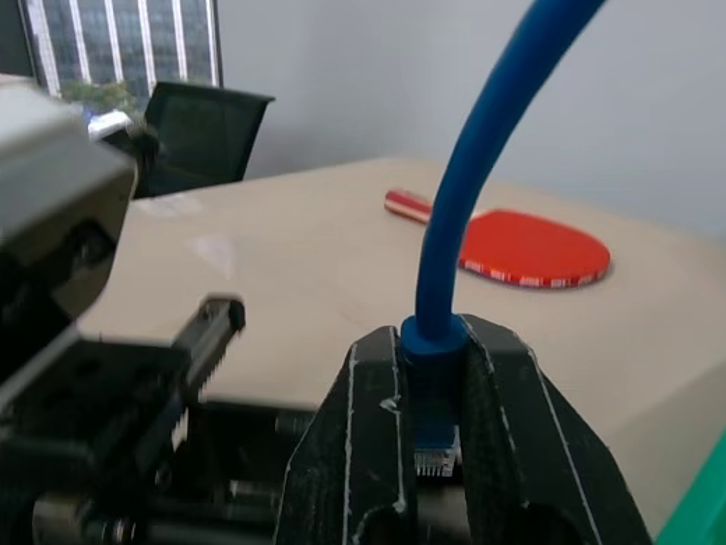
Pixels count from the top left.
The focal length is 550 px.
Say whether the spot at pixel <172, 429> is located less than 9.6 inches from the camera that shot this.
Yep.
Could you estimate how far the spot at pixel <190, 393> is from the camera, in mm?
Maybe 153 millimetres.
